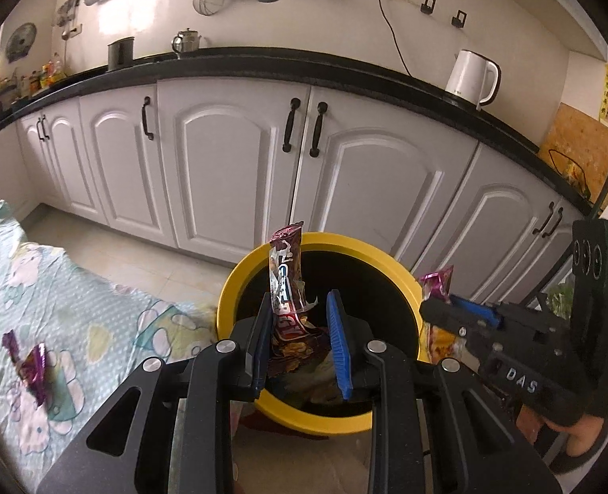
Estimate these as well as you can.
What depth does the camera see the surface at (207,325) at, in inches? No need to be exact.

9 inches

Determine the distance from the surface at (207,325) to the surface at (332,155). Answer in inches. No need to be exact.

17 inches

Need the farther of the surface at (332,155) and the surface at (171,372) from the camera.

the surface at (332,155)

Which one is more in the foreground, the surface at (462,131) or the surface at (403,424)?

the surface at (403,424)

Report the depth value at the surface at (349,39). Answer in inches. No need to be exact.

28 inches

Along the viewing direction, how far away is the surface at (281,385), in inches? No need to be exact.

15 inches

Give the 3D distance separating the surface at (281,385) and the surface at (403,424). Answer in inches. No need to be exact.

15 inches

